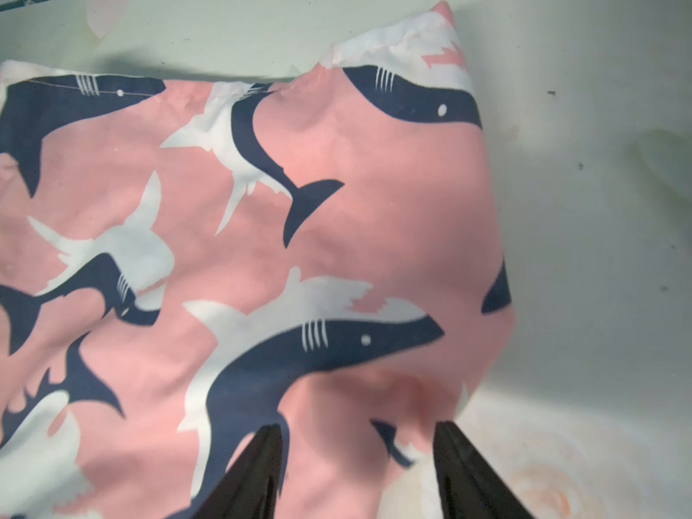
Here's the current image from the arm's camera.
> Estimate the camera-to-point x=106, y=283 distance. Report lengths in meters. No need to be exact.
0.17
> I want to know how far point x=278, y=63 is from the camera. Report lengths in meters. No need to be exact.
0.21
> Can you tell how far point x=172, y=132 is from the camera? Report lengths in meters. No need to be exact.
0.18
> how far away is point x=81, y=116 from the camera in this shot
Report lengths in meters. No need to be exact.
0.18
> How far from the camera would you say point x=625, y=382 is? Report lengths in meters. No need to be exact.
0.12
